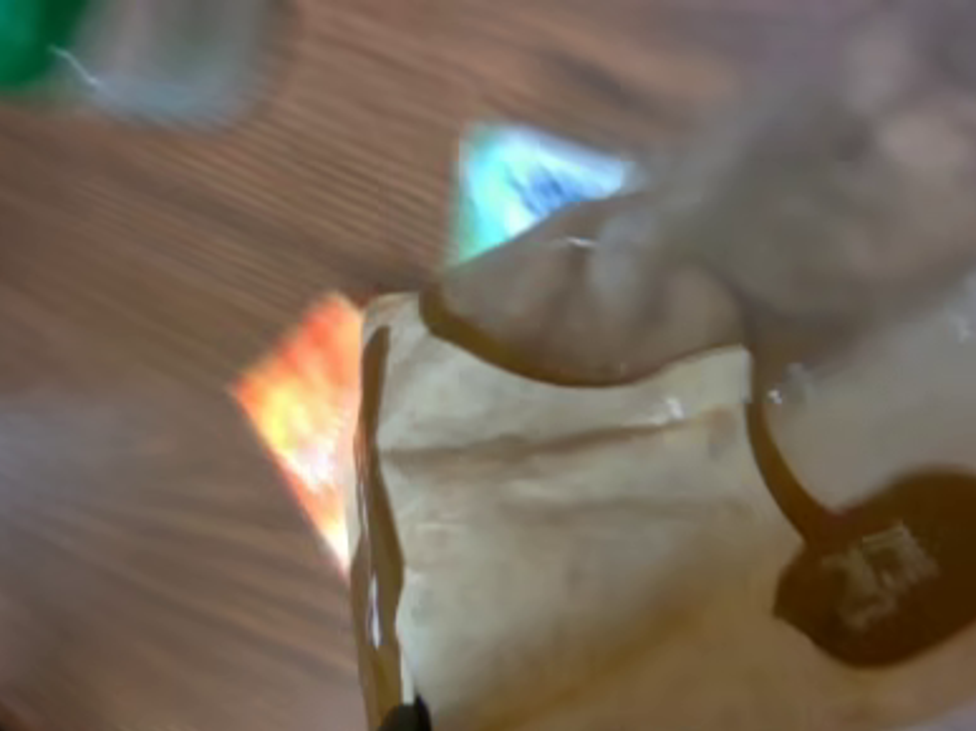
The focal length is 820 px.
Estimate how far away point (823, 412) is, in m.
0.189
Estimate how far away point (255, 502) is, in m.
0.286
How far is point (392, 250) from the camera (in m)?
0.235
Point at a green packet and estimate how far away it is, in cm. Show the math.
Pixel: (528, 172)
Opposite edges: (501, 124), (543, 218)
Size in the image = sqrt((543 - 501)**2 + (218 - 124)**2) = 103 px
Actual size ~ 2.7 cm
Distance = focal length * actual size / size in the image = 820 * 2.7 / 103 = 21.5 cm
